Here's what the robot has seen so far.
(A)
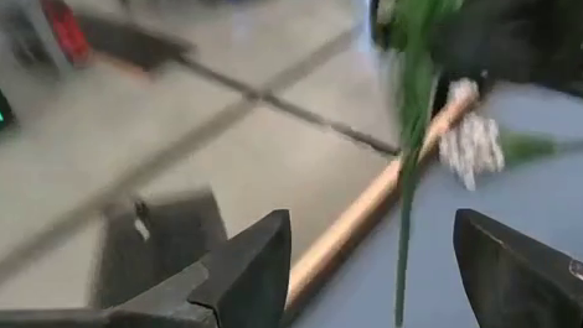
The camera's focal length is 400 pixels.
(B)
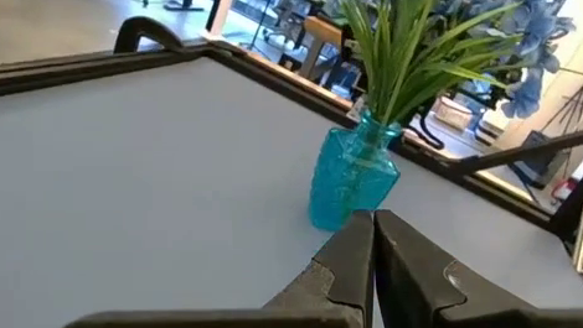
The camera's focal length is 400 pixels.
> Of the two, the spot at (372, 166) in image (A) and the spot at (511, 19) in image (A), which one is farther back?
spot at (372, 166) in image (A)
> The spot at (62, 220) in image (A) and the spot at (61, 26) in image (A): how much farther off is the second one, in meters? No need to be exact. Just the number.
0.8
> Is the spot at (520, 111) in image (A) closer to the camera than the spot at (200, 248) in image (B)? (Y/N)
N
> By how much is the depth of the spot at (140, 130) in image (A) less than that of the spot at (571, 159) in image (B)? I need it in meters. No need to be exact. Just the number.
2.1
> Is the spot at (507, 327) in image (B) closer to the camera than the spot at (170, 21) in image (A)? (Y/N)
Y
